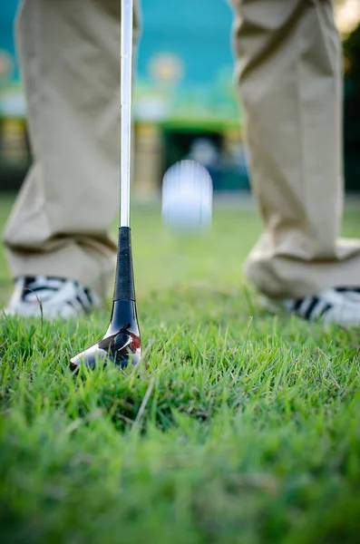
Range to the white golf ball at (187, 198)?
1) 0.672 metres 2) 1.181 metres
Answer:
1
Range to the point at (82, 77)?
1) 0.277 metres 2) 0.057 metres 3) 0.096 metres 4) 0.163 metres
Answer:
1
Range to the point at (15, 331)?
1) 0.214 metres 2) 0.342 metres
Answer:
1
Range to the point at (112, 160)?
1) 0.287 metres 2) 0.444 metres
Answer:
1
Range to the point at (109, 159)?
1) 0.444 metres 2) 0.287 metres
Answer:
2
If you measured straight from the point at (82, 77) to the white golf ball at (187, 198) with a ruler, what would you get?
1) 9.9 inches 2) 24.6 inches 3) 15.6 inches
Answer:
3
